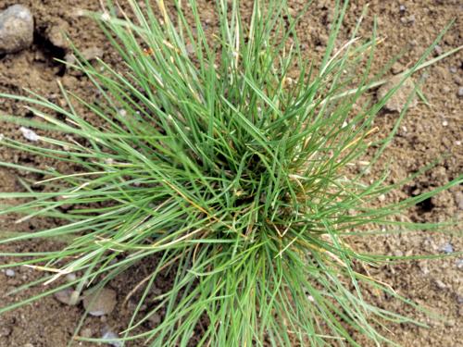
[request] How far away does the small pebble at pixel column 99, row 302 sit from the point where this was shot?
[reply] 0.527 metres.
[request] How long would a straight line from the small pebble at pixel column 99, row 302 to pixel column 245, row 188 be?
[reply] 0.145 metres.
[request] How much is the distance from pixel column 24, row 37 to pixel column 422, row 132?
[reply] 0.323 metres.
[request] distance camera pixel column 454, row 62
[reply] 0.555 metres.
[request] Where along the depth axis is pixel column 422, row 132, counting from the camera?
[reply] 0.548 metres.
